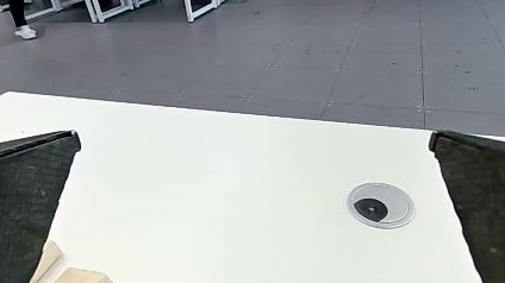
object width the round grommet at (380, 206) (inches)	2.2
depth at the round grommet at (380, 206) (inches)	13.1
